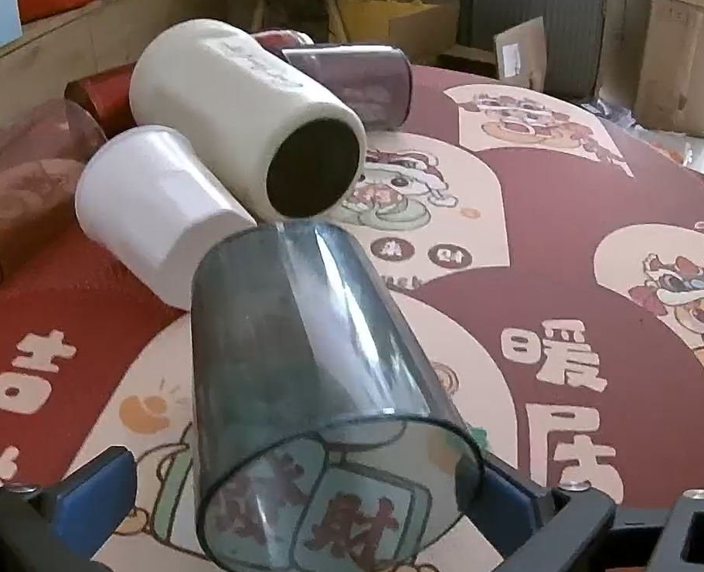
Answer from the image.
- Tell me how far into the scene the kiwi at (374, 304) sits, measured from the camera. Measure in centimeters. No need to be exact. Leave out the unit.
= Kiwi not found
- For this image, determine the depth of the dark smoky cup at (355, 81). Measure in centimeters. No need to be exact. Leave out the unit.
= 36
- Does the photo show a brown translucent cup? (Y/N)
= Y
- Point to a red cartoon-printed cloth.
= (653, 228)
